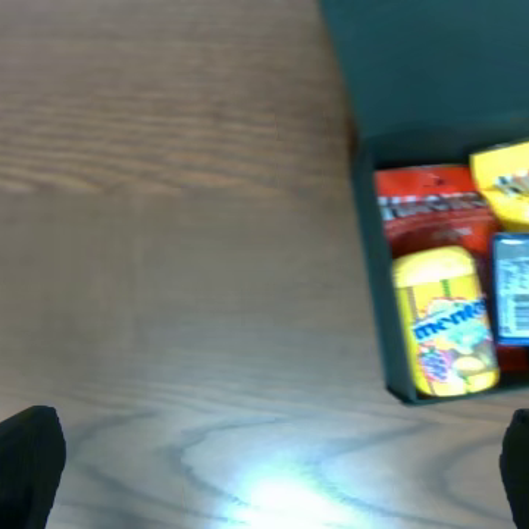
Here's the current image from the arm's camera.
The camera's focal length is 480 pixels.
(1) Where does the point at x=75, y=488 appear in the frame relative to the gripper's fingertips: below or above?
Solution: below
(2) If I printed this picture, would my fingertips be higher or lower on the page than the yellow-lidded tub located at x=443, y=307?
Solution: lower
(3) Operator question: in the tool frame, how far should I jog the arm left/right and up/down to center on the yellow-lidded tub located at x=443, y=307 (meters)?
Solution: right: 0.104 meters and down: 0.084 meters
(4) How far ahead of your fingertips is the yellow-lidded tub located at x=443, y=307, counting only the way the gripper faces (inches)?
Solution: 7.3 inches
